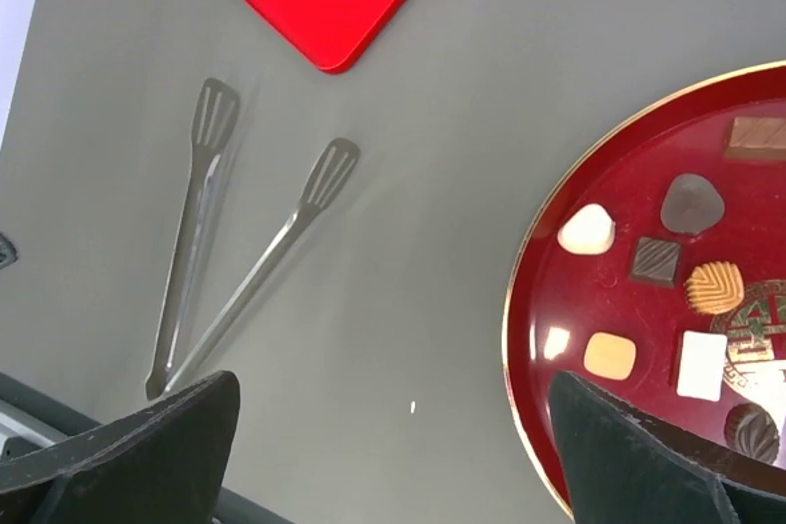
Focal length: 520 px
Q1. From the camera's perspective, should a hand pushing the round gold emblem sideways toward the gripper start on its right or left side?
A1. Right

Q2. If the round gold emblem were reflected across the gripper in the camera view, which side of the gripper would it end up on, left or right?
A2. Left

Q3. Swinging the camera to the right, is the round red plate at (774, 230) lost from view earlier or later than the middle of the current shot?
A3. Later

